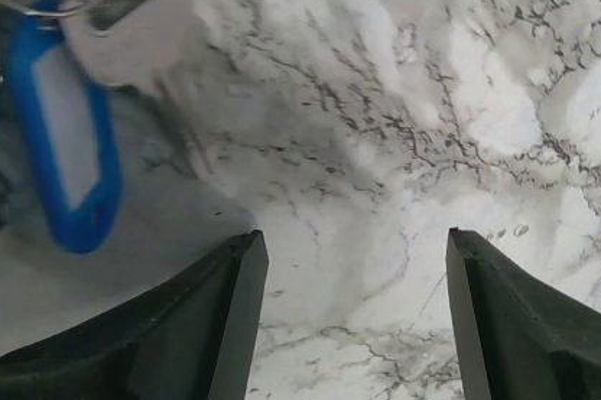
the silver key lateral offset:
left 0.04m
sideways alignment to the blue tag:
left 0.05m
